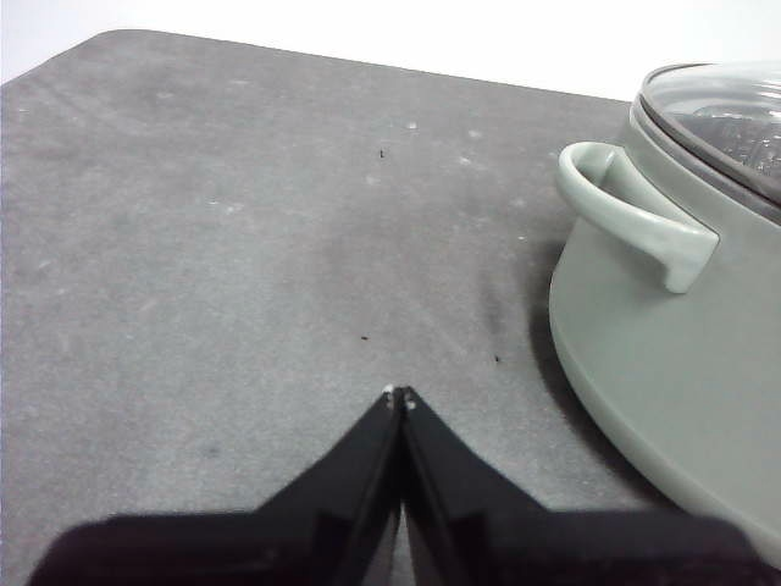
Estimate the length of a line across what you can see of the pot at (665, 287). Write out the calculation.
Actual size ~ 19.5 cm
Edge pixels: (665, 68), (665, 492)
Size in pixels = 492 - 68 = 424 px
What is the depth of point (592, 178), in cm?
23.0
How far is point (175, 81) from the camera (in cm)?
55.6
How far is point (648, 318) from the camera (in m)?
0.204
